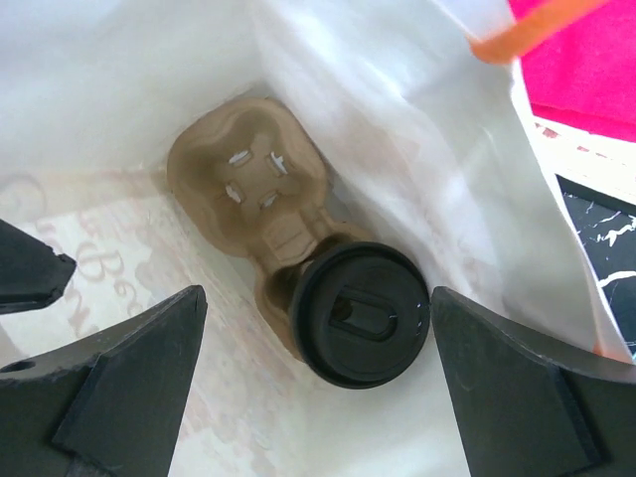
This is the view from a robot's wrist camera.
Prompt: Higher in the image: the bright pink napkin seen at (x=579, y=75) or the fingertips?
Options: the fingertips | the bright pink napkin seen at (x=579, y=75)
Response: the bright pink napkin seen at (x=579, y=75)

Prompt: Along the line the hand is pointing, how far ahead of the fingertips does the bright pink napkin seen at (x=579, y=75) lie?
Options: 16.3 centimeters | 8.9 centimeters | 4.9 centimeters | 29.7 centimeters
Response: 16.3 centimeters

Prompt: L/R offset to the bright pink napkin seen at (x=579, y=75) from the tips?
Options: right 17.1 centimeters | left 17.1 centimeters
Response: right 17.1 centimeters

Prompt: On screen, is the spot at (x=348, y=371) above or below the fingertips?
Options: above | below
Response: below

